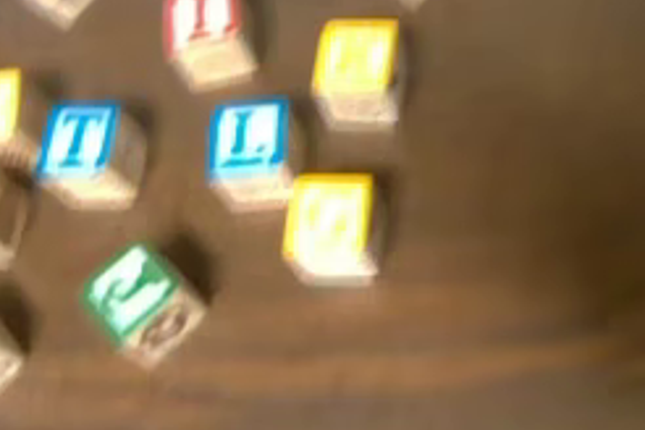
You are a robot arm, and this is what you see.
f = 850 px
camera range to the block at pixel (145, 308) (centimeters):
31.3
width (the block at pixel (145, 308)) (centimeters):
3.4
